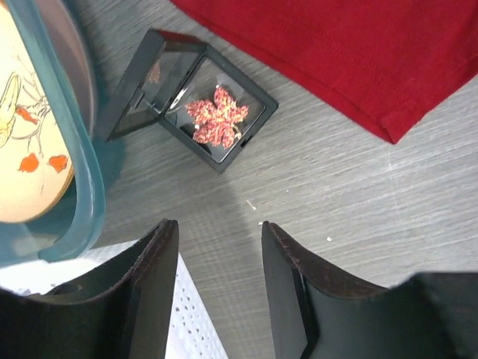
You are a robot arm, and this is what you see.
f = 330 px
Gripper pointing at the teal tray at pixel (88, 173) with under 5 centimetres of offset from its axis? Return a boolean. False
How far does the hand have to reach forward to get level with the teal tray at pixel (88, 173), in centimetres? About 5 centimetres
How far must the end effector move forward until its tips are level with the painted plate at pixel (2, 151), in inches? About 5 inches
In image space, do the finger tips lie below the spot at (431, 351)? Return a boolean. False
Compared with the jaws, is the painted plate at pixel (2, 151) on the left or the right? Left
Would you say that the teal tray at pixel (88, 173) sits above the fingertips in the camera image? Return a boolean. True
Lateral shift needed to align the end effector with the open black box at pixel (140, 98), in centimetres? 5 centimetres left
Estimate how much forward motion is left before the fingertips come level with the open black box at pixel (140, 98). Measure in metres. About 0.08 metres
